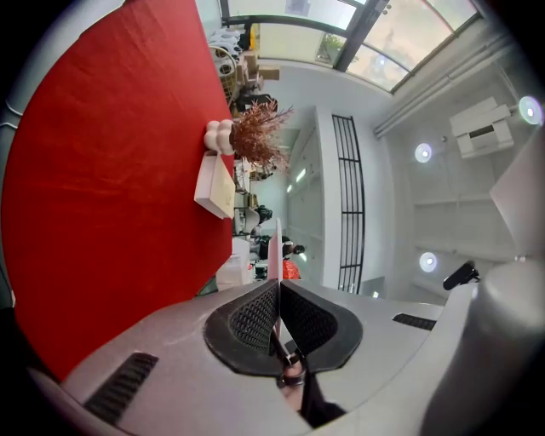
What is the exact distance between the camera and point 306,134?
168.57 inches

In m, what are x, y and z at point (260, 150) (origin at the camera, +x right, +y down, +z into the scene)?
(-0.041, -0.182, 0.326)

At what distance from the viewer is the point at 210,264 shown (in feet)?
1.282

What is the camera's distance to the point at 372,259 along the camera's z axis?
3265 millimetres

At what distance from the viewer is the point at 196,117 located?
25.0 centimetres

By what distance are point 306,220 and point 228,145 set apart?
437.0 cm

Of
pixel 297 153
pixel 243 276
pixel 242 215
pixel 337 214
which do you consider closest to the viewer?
pixel 243 276

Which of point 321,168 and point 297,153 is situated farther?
point 297,153

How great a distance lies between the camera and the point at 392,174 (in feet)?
10.807

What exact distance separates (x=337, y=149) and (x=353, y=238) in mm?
2502

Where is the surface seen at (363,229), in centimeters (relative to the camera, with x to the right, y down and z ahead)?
(246.3, 34.9, 320.8)

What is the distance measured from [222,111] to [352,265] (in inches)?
160.97

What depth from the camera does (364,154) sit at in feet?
10.713

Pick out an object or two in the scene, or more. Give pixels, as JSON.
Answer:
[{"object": "strawberry", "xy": [290, 270]}, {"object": "plate", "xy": [277, 243]}]

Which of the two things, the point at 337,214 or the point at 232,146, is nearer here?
the point at 232,146

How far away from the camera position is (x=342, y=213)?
124.96 inches

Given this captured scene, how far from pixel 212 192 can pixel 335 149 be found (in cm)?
372.3

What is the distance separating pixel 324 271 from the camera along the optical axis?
299.8cm
